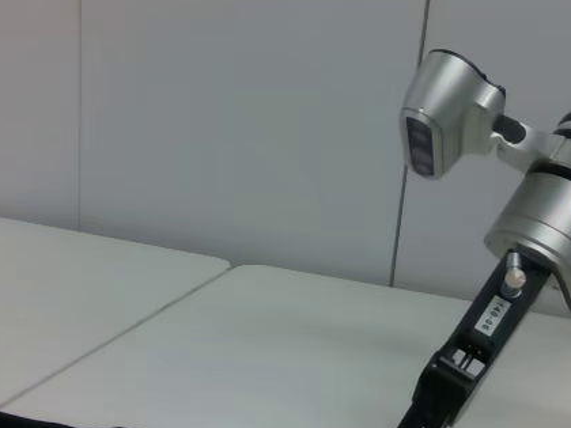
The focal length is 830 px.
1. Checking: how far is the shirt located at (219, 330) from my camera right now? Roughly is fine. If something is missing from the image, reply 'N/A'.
N/A
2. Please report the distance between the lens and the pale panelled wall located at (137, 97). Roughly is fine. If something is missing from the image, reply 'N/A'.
The depth is 936 mm.
